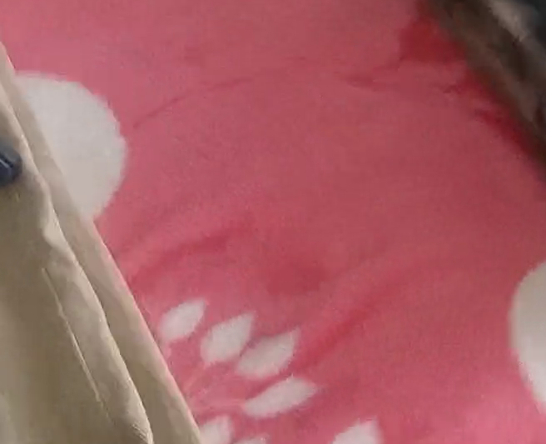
- Can you tell if the surface at x=405, y=33 is more than 190 mm away from the camera? Yes or no?
- yes
- Which of the surface at x=489, y=396 and the surface at x=52, y=18 is at the front, depth-wise?
- the surface at x=489, y=396
- does the camera sit more than 80 mm from the surface at x=47, y=242
Yes or no?
- yes
- How much distance separates the camera from the surface at x=474, y=225 in mm?
- 272 mm
- Is it more than 110 mm from the camera to the surface at x=290, y=177? Yes or no?
- yes
- Range to the surface at x=404, y=312 in mm?
- 229 mm
- Measure the surface at x=47, y=242 to the surface at x=404, y=312, straight line. (Unit: mm)
- 130 mm
